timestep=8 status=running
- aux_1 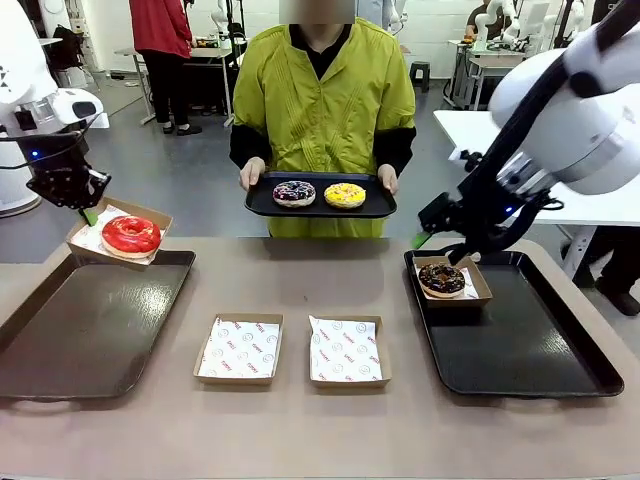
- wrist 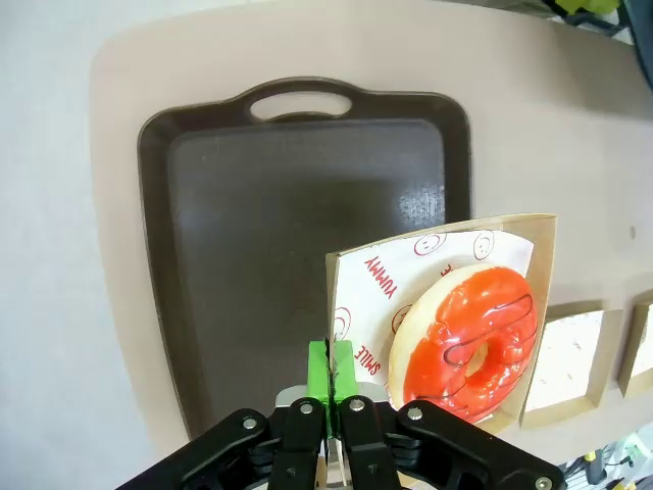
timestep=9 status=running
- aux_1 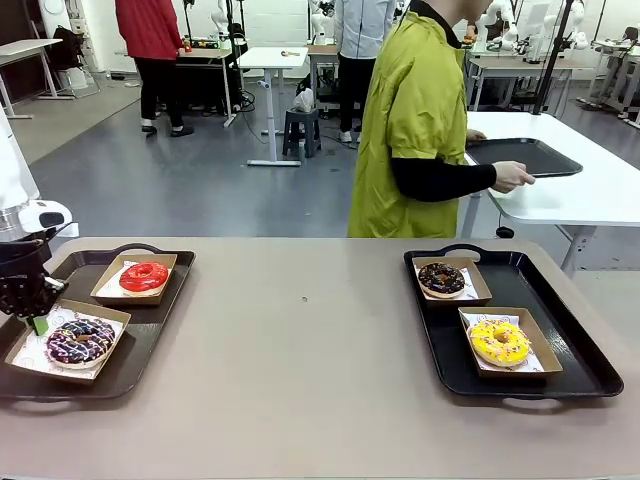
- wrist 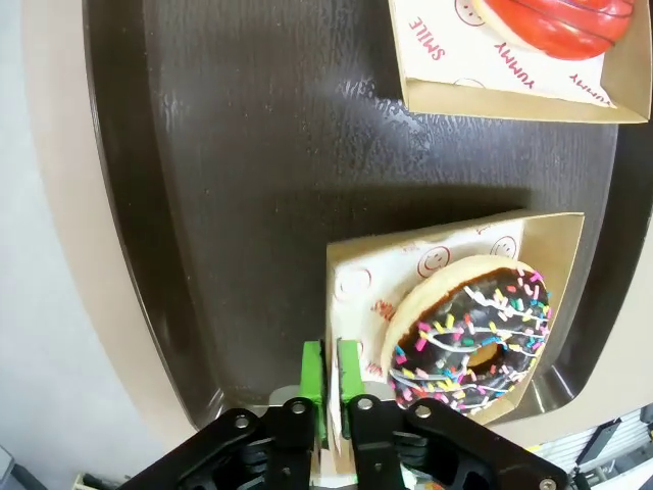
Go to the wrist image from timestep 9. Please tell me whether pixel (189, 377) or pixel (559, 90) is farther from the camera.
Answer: pixel (189, 377)
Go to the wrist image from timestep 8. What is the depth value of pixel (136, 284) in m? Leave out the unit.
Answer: 0.336
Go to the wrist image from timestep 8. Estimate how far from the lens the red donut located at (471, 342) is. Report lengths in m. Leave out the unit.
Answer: 0.155
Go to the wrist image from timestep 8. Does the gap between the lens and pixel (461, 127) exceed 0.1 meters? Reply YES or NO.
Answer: YES
